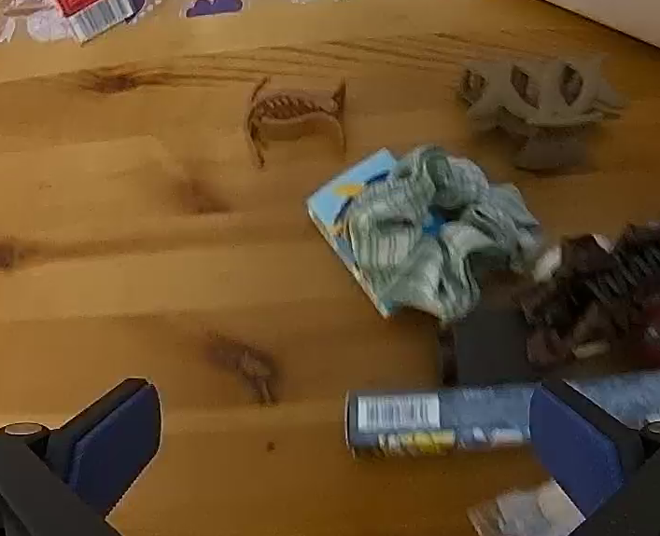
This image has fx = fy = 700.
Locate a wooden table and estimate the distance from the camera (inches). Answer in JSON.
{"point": [122, 267], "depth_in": 13}
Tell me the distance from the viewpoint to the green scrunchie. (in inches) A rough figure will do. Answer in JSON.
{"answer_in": 11}
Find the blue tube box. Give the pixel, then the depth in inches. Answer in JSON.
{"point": [486, 416], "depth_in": 10}
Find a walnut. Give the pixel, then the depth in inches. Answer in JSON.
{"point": null, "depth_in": null}
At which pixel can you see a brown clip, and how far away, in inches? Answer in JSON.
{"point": [297, 116], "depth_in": 14}
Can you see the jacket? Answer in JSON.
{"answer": false}
